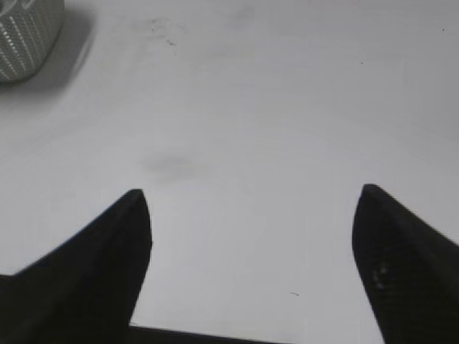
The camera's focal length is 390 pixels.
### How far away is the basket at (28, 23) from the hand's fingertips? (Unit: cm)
34.8cm

